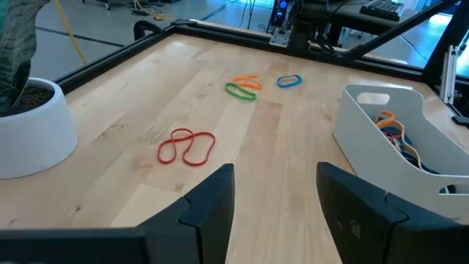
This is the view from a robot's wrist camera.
[INFO] the potted plant at pixel (39, 136) along-axis offset from the jaw tips: 143mm.
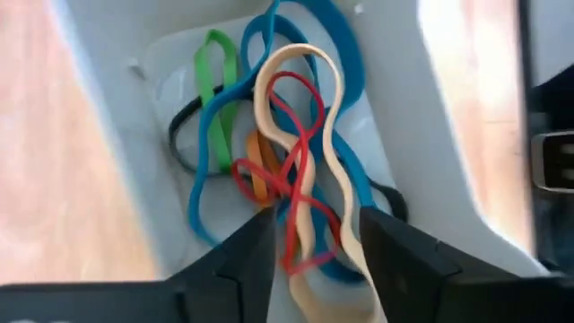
[INFO] the bin at pixel (134, 39) along-axis offset from the jaw tips: 64mm.
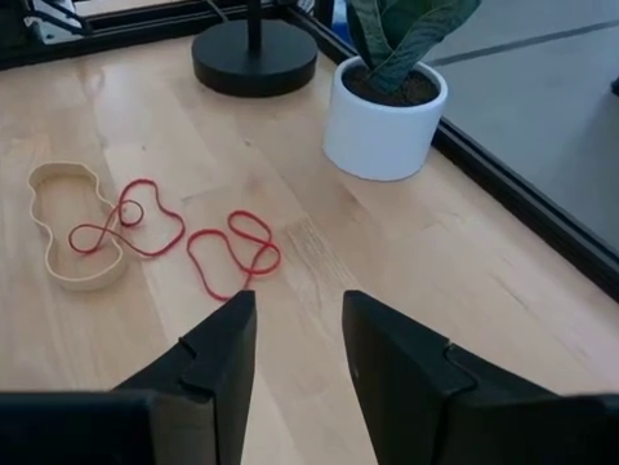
[INFO] the potted plant at pixel (388, 94) along-axis offset from the jaw tips: 278mm.
